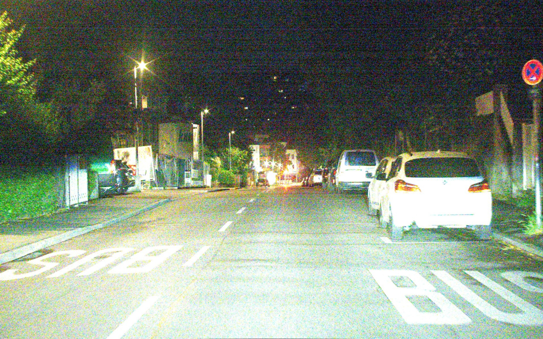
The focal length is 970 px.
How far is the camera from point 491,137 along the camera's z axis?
29.6m

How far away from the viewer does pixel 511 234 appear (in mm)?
16690

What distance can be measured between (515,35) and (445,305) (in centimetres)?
2560

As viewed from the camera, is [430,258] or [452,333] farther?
[430,258]

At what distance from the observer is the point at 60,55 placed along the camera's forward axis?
28111mm

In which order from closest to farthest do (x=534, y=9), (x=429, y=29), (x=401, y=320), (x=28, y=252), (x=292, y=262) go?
(x=401, y=320) → (x=292, y=262) → (x=28, y=252) → (x=534, y=9) → (x=429, y=29)

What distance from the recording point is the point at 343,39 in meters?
42.9

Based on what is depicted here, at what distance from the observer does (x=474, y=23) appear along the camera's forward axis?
33233 mm

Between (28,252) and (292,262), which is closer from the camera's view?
(292,262)

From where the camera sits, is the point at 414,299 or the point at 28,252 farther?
the point at 28,252

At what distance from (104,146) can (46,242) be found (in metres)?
18.5

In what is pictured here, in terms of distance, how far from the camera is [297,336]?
7.91 meters

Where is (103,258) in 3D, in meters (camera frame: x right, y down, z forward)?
(-2.52, 1.40, 14.76)

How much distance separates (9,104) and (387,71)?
1331 inches

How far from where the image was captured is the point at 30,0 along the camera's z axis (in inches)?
965

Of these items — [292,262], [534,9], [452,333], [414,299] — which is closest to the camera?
[452,333]

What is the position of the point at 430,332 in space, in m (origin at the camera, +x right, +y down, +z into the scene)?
(1.36, 1.40, 8.19)

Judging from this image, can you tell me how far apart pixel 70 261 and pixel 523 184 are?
13.8m

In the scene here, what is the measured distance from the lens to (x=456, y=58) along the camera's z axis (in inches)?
1356

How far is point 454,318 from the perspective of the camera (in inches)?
346

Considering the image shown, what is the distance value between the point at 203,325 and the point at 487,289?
12.6 ft

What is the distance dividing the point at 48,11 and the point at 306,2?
1655cm

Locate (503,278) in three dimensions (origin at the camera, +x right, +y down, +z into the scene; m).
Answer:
(2.84, 1.35, 11.77)
